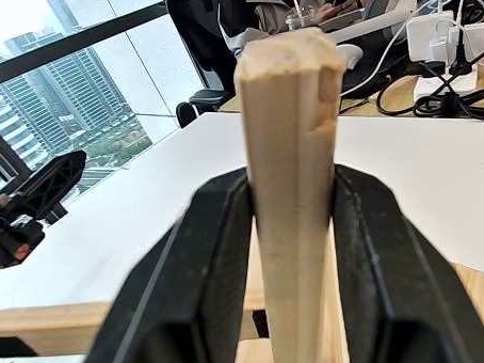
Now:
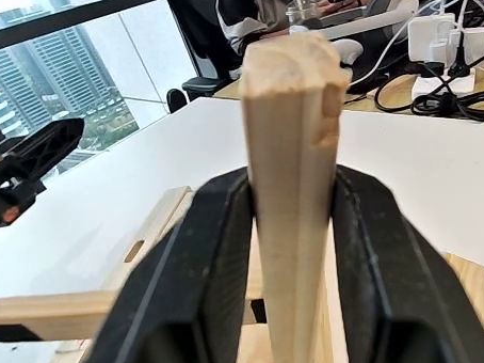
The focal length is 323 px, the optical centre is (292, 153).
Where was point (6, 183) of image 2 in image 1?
[17, 220]
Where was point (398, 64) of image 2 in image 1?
[398, 66]
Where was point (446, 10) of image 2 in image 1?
[444, 7]
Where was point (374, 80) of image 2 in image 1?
[376, 84]
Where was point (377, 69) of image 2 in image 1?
[378, 72]
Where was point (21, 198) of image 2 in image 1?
[31, 235]
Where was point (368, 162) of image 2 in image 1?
[370, 165]
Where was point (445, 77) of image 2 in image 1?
[446, 76]
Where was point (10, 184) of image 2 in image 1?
[19, 222]
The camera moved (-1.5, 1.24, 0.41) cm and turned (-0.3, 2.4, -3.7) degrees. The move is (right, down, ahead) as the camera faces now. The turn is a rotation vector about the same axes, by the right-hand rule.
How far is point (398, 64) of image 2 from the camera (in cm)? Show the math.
Same point in image 1: (398, 66)
Lens distortion: small
Without the rotation = (398, 66) rotated by (0.3, -2.4, 3.7) degrees = (389, 72)
Parallax in x = 389 - 398 = -9 px, too small to triangulate
Depth by eye: about 65.1 cm
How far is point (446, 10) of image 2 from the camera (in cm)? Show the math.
Same point in image 1: (444, 7)
Lens distortion: small
Without the rotation = (444, 7) rotated by (0.3, -2.4, 3.7) degrees = (437, 17)
Parallax in x = 437 - 446 = -9 px, too small to triangulate
Depth by eye: about 59.5 cm
